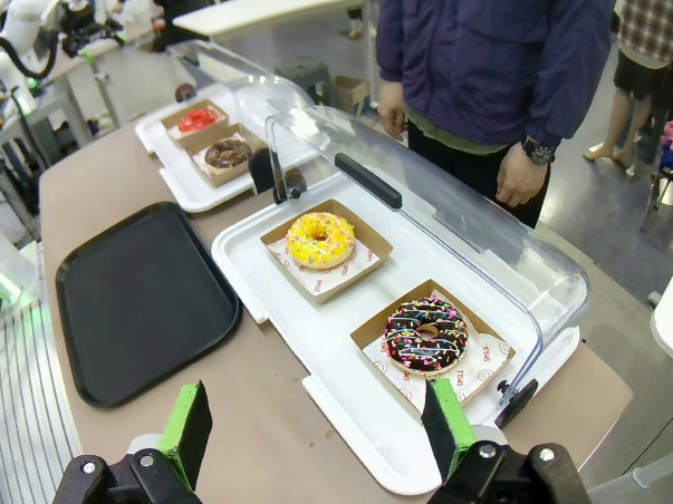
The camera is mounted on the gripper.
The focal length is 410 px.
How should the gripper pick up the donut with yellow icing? Grip it gently by its sides so the soft dough isn't crushed and the icing isn't smeared.
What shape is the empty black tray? Rectangular with rounded corners
Please report the distance between the lens and the sprinkled chocolate donut at (x=428, y=336). 45.0 cm
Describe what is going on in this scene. A robot gripper with green and black fingers is over a table with donuts in cardboard boxes, set on white trays with clear covers. An empty black tray lies to the left. A person in a dark blue jacket stands on the far side of the table, and other people and equipment are visible in the background.
Which is at less depth: point (x=612, y=173) or point (x=496, y=127)? point (x=496, y=127)
